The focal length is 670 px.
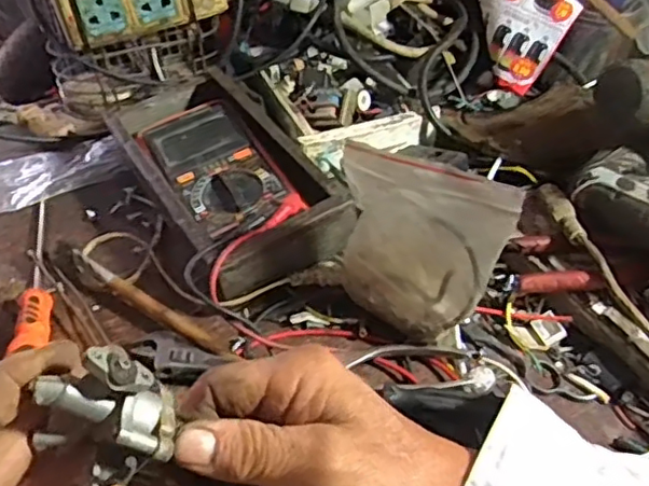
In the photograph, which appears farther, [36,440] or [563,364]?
[563,364]

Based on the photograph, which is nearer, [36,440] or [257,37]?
[36,440]

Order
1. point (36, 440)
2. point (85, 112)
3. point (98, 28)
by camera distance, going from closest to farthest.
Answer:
point (36, 440) → point (98, 28) → point (85, 112)

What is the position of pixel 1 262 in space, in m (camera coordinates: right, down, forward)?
(-0.235, 0.015, 0.501)

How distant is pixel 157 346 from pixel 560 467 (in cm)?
25.4

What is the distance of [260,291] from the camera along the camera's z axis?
45.9 cm

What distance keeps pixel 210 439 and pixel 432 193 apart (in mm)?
177

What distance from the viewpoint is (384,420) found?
0.936 ft

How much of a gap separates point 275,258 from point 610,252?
0.786ft

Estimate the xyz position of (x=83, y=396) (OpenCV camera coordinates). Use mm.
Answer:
(-88, 57, 249)

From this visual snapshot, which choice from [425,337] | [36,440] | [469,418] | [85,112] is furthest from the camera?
[85,112]

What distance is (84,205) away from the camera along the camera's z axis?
0.542 metres

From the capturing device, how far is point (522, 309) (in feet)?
1.548

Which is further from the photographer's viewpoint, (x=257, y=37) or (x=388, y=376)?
(x=257, y=37)

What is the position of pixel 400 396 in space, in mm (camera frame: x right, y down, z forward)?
(45, 91, 392)

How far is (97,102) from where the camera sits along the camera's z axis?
0.631 metres

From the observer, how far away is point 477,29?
24.73 inches

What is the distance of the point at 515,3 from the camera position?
60.4 centimetres

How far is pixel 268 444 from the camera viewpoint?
0.271 meters

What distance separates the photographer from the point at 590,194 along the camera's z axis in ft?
1.515

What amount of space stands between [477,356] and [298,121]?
0.840 ft

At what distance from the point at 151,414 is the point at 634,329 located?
12.22 inches
